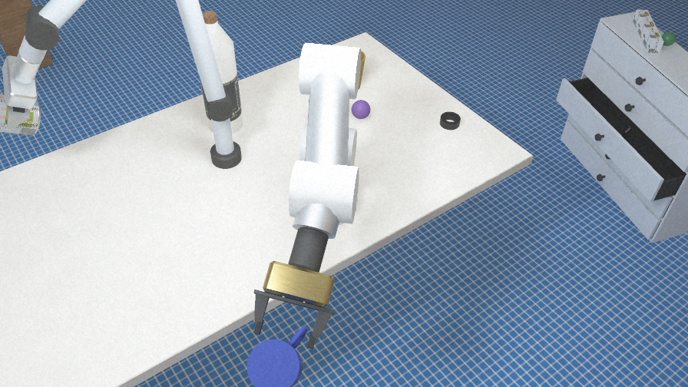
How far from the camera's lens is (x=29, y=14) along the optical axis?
113.4cm

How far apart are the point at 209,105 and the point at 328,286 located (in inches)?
22.75

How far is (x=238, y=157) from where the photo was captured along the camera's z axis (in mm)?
1538

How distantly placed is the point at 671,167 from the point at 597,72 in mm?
433

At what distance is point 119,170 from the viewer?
153.3cm

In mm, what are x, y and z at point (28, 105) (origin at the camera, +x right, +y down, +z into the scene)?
(-594, -166, 1230)

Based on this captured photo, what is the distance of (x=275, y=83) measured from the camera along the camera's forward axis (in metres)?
1.784

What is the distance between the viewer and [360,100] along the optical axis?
1.655m

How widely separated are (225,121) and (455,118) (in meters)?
0.589

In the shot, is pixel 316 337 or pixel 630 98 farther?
pixel 630 98

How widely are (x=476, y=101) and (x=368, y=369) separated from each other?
141.8cm

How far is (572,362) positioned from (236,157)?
1.214 meters

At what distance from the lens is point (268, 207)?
4.778ft

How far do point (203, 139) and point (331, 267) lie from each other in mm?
510

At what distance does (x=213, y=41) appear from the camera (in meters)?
1.453

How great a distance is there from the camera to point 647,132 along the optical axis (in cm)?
220.9

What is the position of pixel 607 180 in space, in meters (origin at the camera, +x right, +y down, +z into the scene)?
(0.998, -0.051, 2.471)

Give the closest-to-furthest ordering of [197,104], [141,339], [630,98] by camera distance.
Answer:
[141,339] < [197,104] < [630,98]

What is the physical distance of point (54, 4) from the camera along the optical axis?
1123 mm

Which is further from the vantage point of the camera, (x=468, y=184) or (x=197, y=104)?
(x=197, y=104)

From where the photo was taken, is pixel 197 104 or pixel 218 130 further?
pixel 197 104

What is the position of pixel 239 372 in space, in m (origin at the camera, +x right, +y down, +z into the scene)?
(-0.313, 0.533, 1.950)

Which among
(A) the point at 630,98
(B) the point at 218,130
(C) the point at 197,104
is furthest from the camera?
(A) the point at 630,98
